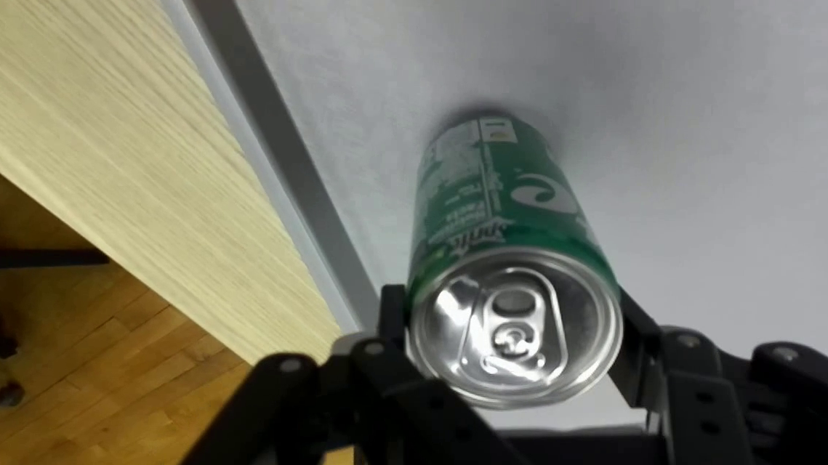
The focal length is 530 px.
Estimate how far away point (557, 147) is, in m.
0.220
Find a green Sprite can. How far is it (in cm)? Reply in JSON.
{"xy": [515, 291], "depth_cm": 13.6}
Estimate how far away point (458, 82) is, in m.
0.211
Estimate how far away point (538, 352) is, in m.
0.142
